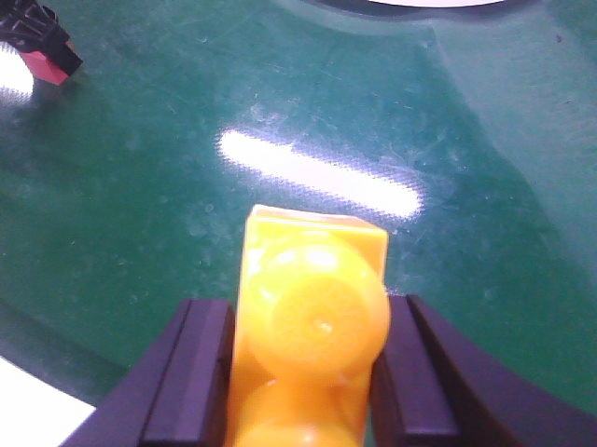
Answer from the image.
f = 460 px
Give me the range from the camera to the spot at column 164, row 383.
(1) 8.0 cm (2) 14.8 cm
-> (1)
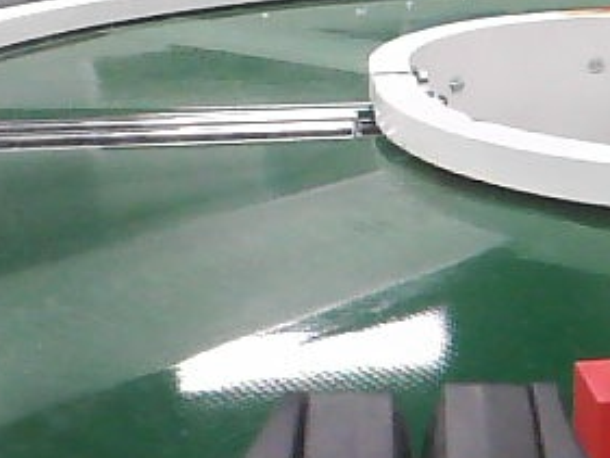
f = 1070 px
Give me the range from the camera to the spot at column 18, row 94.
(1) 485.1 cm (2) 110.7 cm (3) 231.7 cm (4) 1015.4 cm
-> (2)
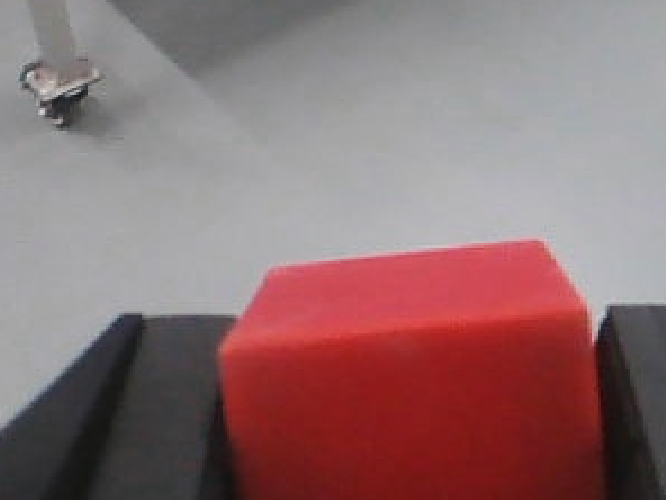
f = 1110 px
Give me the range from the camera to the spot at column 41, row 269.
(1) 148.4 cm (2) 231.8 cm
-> (1)
